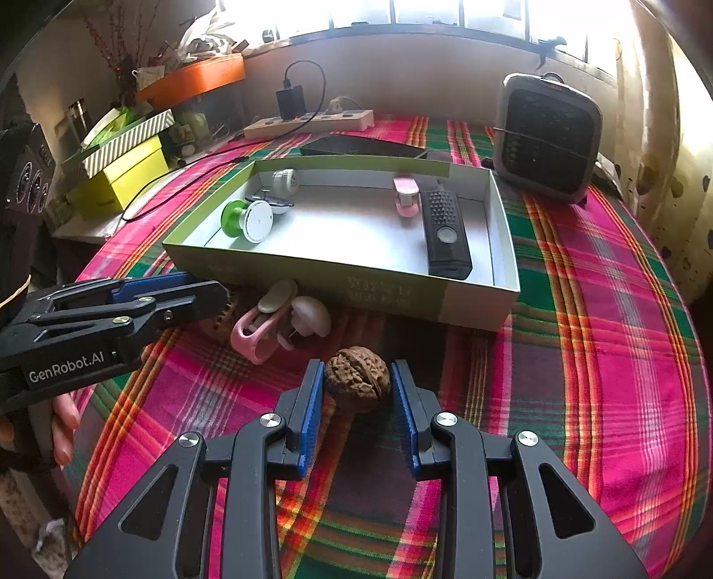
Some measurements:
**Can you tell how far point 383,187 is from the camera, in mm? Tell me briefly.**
From the viewpoint of this photo, point 383,187 is 249 millimetres away.

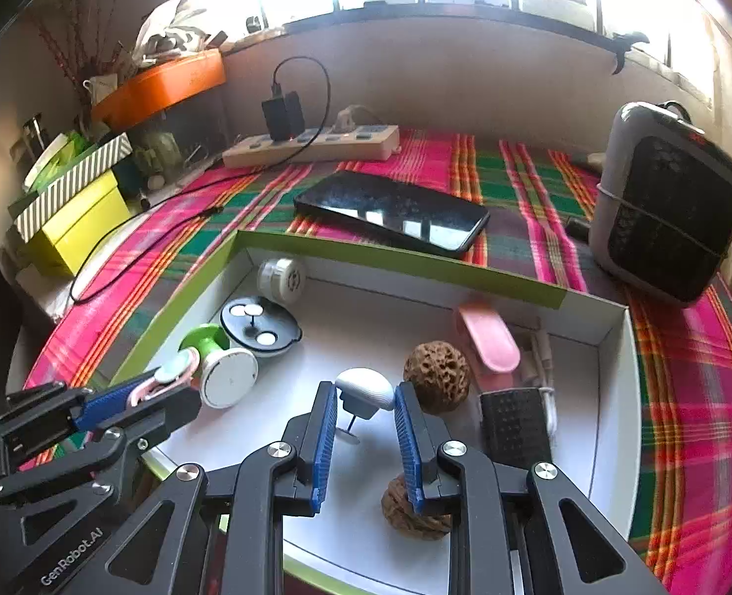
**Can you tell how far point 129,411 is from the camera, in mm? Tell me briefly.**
From the viewpoint of this photo, point 129,411 is 89 millimetres away.

